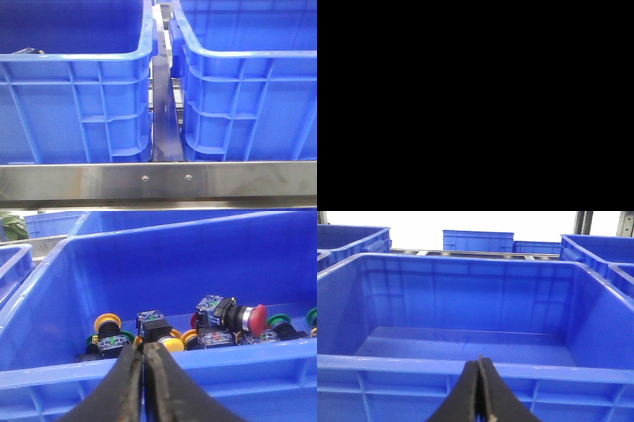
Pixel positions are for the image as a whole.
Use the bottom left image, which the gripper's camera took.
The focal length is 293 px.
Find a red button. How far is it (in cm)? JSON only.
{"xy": [256, 319], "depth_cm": 34.3}
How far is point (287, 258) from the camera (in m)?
0.47
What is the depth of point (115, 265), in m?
0.47
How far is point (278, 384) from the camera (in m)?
0.18
